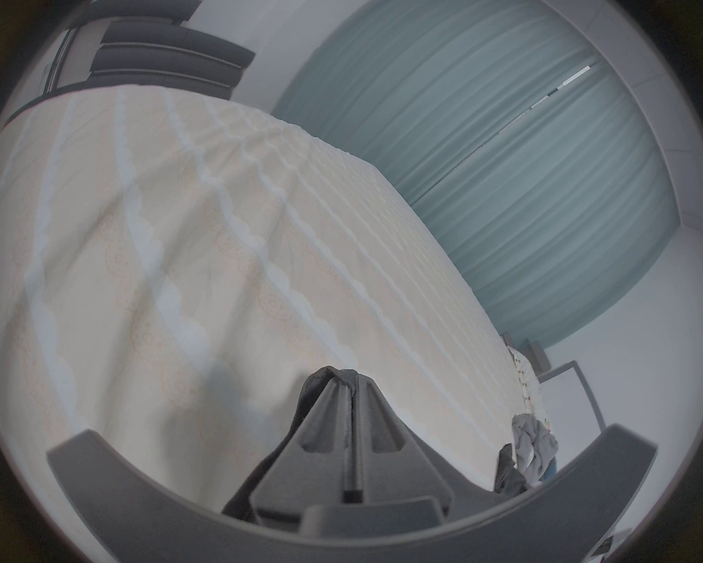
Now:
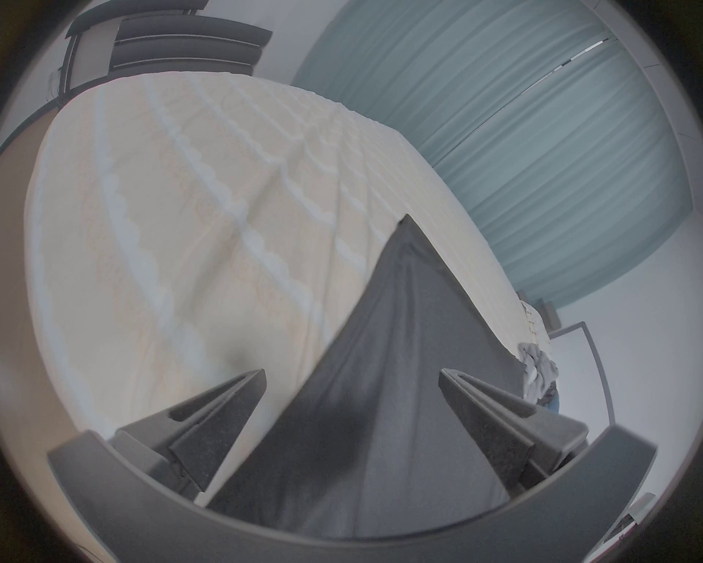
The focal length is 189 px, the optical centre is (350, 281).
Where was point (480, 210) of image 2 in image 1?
[463, 251]
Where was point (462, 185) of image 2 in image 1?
[444, 224]
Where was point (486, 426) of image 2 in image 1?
on the gripper
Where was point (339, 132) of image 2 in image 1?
[261, 159]
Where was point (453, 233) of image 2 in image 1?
[437, 300]
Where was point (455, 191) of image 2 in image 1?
[436, 231]
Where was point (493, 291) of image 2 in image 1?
[486, 365]
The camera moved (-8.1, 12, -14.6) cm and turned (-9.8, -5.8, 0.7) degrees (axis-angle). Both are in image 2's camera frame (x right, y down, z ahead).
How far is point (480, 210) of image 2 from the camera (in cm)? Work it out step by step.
Match in image 1: (463, 251)
Lens distortion: too large to triangulate
Depth ~ 121.0 cm
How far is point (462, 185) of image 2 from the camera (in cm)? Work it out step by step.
Match in image 1: (444, 224)
Lens distortion: too large to triangulate
Depth ~ 119.3 cm
